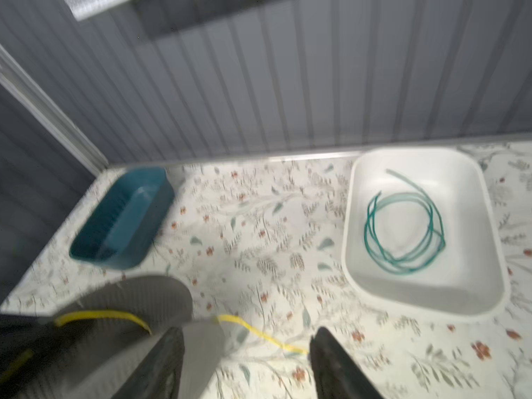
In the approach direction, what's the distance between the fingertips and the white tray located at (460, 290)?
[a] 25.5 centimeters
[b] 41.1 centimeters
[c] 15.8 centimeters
c
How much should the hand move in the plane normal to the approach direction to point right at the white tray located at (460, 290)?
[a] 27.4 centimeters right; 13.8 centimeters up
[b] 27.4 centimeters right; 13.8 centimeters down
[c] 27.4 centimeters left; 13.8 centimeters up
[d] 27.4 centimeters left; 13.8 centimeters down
b
